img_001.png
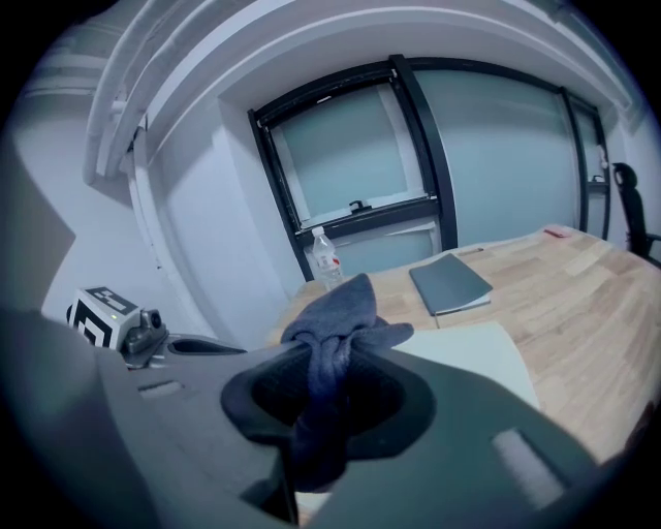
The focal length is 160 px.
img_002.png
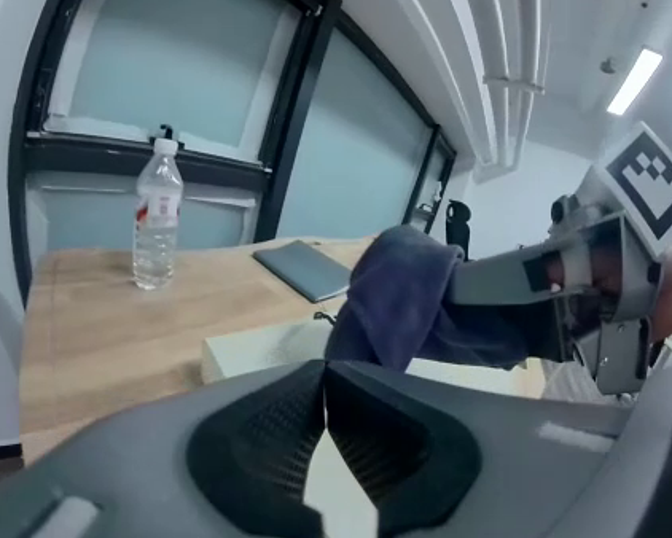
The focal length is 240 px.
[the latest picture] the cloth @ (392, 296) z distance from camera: 15.5 cm.
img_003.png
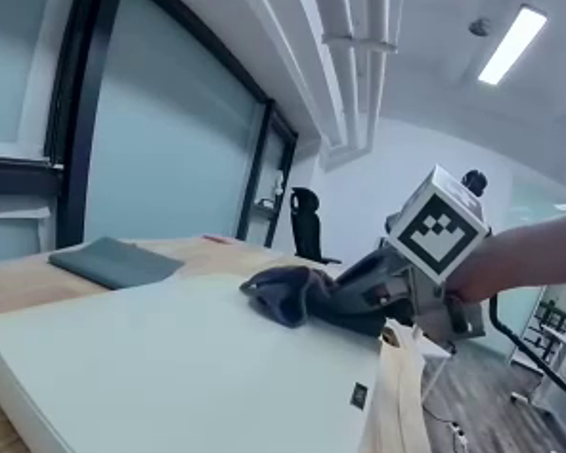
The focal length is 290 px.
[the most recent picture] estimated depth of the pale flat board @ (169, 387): 12.8 cm.
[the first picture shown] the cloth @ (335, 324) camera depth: 9.7 cm.
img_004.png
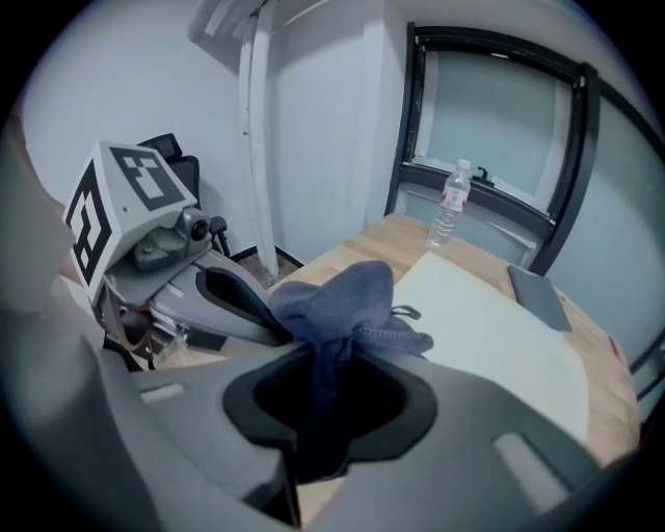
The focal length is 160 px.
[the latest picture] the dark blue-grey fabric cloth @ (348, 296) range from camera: 11.0 cm.
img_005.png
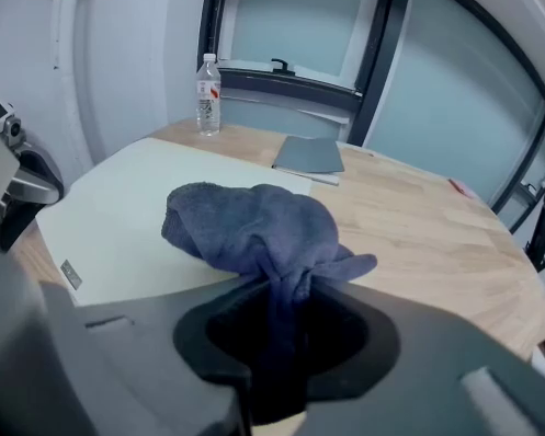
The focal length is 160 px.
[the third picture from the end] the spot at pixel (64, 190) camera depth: 81.9 cm.
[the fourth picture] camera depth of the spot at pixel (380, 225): 46.4 cm.
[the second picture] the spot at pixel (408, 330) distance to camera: 15.1 cm.
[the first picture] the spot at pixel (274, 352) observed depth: 7.8 cm.
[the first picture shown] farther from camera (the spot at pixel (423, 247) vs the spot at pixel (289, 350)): The spot at pixel (423, 247).
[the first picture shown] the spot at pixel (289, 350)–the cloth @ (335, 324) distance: 3.2 cm.
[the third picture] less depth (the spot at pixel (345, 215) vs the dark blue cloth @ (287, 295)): The dark blue cloth @ (287, 295).
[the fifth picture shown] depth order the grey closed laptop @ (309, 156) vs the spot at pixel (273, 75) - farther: The spot at pixel (273, 75).
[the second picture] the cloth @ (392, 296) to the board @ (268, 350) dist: 13.6 cm.
